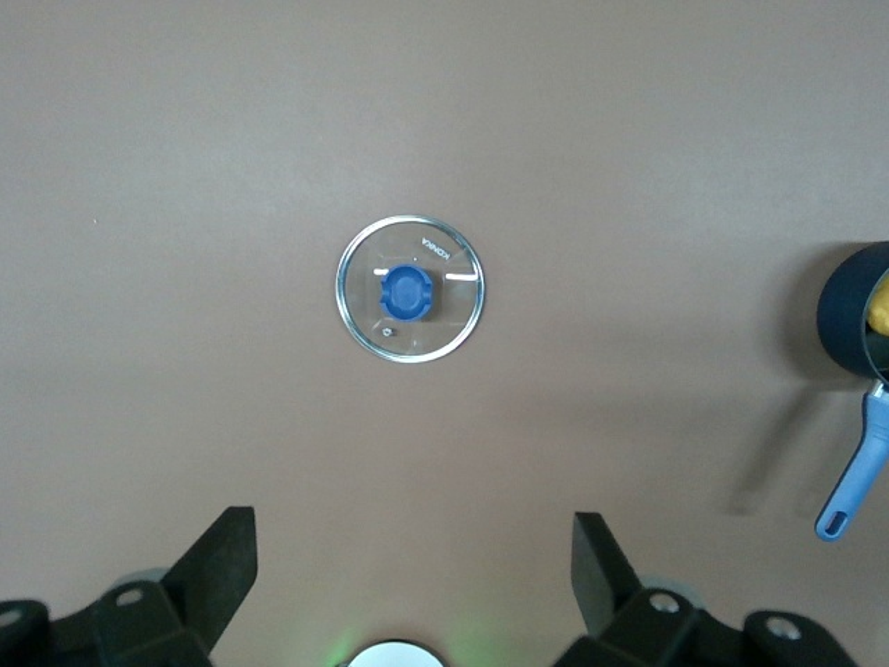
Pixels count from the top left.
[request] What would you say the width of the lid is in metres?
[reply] Around 0.172 m across.
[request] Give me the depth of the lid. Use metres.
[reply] About 0.578 m from the camera.
